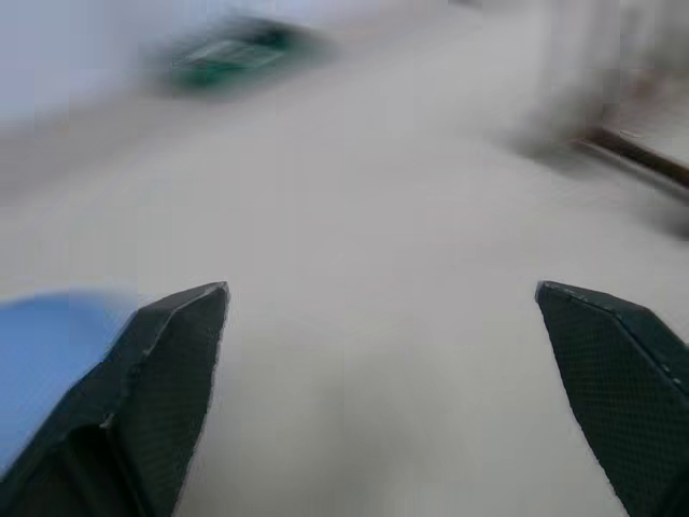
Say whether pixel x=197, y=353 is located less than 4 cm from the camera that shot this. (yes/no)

no

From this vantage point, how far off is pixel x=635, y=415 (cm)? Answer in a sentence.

It's about 6.7 cm away.

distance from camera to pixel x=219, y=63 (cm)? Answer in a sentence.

I'd estimate 43.9 cm.

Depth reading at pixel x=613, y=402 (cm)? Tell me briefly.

Close to 7.3 cm.

